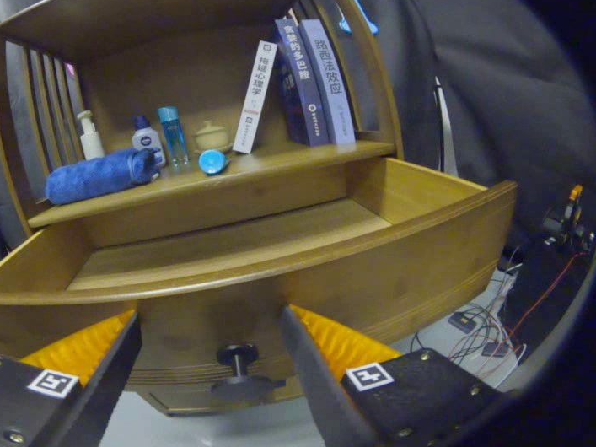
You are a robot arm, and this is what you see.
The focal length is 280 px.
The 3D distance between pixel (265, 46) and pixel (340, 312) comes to 49 centimetres.
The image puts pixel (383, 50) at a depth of 72 centimetres.
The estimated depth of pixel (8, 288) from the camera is 16 centimetres.
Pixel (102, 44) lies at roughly 36 centimetres from the camera.
